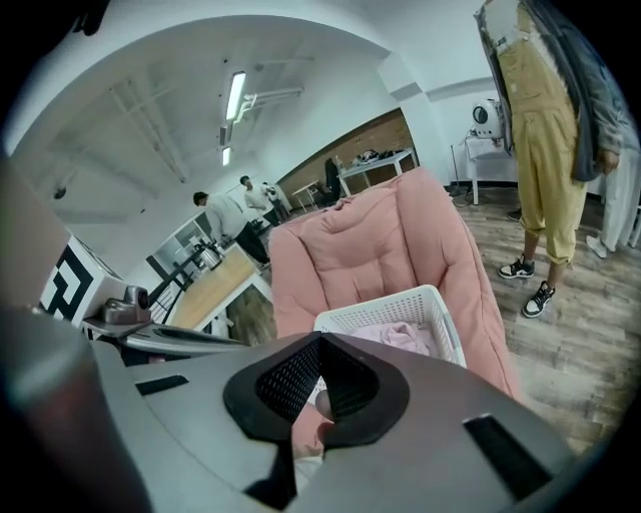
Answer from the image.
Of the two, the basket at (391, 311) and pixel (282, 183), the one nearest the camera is the basket at (391, 311).
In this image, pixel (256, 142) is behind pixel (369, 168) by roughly 1.89 m.
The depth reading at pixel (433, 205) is 0.34 m.
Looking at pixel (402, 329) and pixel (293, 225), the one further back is pixel (293, 225).
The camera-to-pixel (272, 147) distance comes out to 3.77 m.
